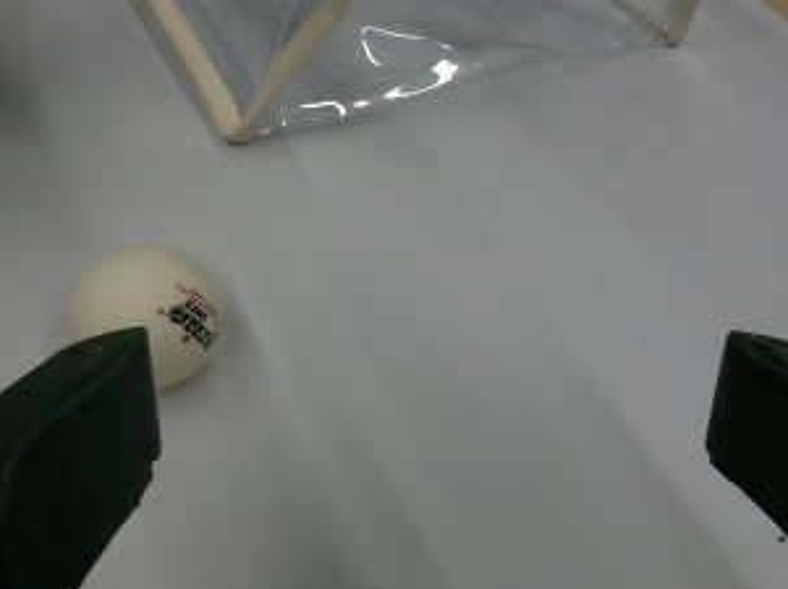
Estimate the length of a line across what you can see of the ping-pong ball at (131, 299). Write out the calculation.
Real size ≈ 3.7 cm
Edge pixels: (86, 273), (213, 345)
Size in pixels = √((213 − 86)² + (345 − 273)²) = 146 px
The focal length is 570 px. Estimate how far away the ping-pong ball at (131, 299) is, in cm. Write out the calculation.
Distance = focal length × real size / size in pixels = 570 × 3.7 / 146 = 14.4 cm
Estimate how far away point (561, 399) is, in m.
0.178
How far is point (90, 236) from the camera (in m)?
0.191
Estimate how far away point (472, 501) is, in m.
0.158
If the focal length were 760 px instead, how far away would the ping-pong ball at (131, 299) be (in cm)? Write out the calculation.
Distance = focal length × real size / size in pixels = 760 × 3.7 / 146 = 19.3 cm
